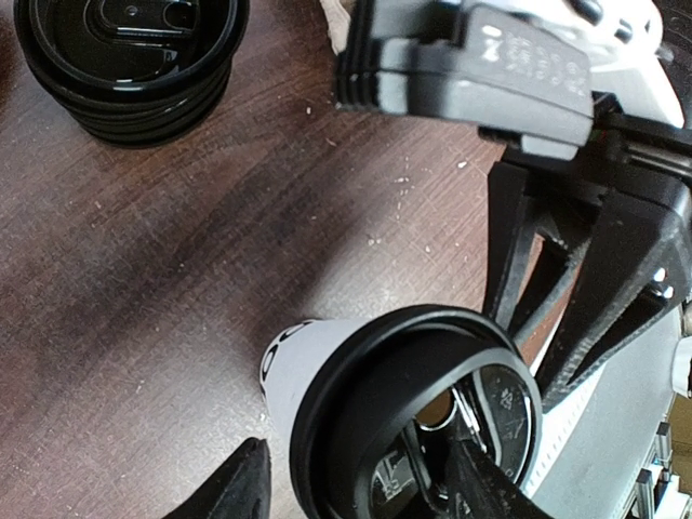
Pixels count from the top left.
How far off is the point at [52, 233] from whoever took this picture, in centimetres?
13.9
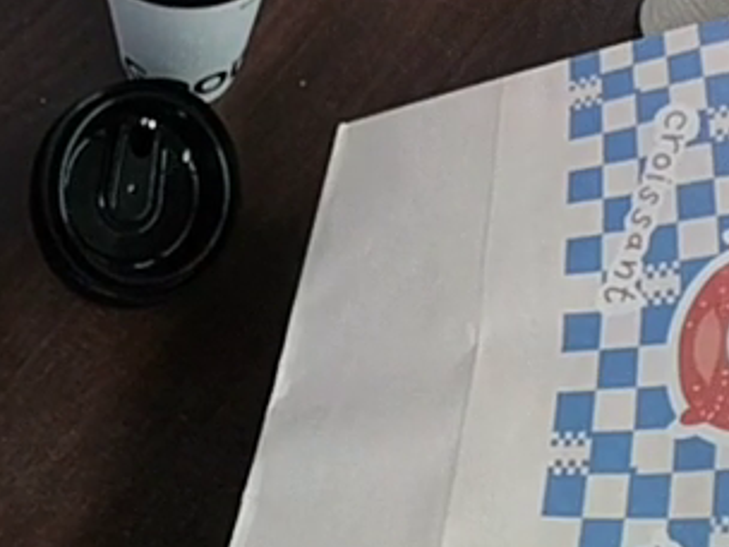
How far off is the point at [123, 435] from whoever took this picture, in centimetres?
35.0
